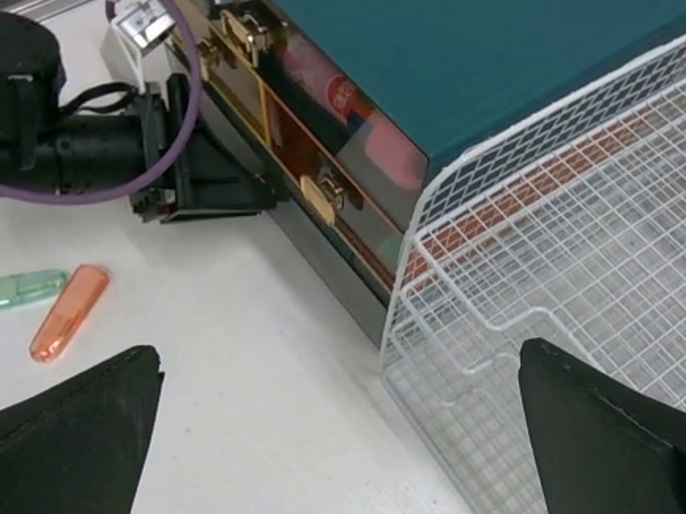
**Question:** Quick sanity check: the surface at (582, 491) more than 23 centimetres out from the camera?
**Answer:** No.

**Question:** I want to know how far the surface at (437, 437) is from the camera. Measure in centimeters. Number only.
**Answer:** 45.6

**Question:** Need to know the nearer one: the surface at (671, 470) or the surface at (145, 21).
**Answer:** surface at (671, 470)

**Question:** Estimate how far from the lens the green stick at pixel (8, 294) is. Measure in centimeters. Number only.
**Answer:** 49.6

